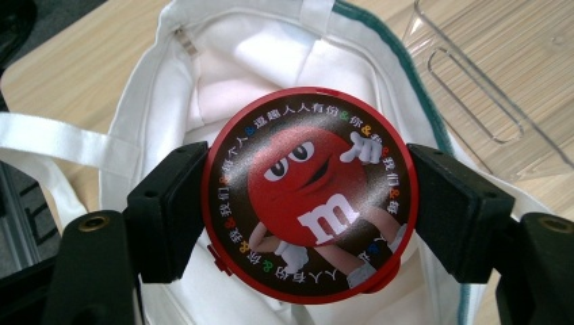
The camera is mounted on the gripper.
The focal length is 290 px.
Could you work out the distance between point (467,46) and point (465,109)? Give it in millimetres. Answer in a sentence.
The 3D distance between point (467,46) and point (465,109) comes to 64mm.
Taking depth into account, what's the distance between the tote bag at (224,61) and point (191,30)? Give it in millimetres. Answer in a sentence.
The vector from the tote bag at (224,61) to point (191,30) has a length of 41mm.
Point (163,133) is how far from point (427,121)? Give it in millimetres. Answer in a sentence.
Taking depth into account, point (427,121) and point (163,133) are 196mm apart.
